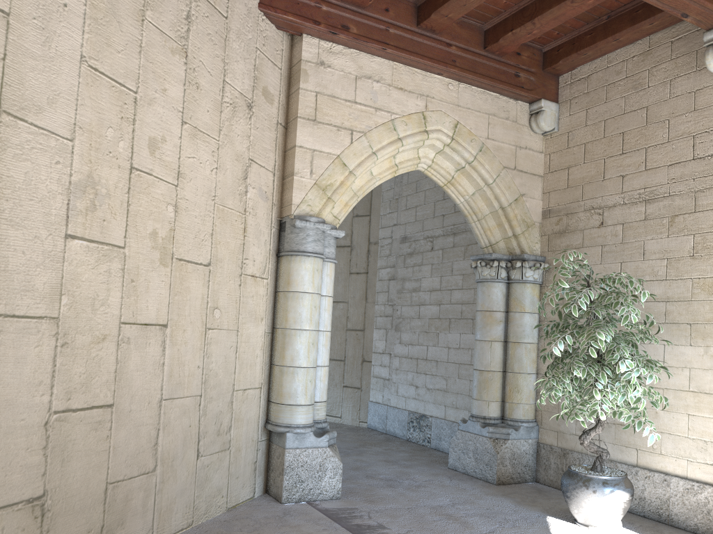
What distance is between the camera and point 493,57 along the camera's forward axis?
4527mm

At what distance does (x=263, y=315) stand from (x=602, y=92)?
2.91 meters

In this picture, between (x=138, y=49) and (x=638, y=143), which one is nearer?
(x=138, y=49)

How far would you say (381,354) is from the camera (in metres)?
6.85

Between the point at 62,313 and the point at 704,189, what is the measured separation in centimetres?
358

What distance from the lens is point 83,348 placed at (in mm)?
2446

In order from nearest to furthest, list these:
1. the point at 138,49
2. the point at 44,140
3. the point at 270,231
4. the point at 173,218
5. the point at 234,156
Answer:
the point at 44,140 → the point at 138,49 → the point at 173,218 → the point at 234,156 → the point at 270,231

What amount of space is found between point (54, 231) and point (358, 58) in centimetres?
254

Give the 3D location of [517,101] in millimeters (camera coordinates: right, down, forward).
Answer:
(1254, -1515, 4797)

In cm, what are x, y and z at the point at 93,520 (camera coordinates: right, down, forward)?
(-108, 92, 253)

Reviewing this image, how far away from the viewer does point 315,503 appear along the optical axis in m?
3.78

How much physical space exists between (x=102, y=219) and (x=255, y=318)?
1374 millimetres

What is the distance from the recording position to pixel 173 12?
2.91 meters

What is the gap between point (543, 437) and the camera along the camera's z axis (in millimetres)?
4685

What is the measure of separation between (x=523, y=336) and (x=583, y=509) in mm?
1490

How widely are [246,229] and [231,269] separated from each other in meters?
0.29

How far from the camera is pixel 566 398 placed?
3474 millimetres

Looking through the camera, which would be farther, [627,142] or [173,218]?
[627,142]

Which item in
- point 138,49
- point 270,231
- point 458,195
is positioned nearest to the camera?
point 138,49

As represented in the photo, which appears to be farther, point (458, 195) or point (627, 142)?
point (458, 195)

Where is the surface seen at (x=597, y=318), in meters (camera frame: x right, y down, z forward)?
(1.47, 0.14, 3.76)

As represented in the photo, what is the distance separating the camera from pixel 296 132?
3.89 m

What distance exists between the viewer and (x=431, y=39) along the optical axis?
425 centimetres
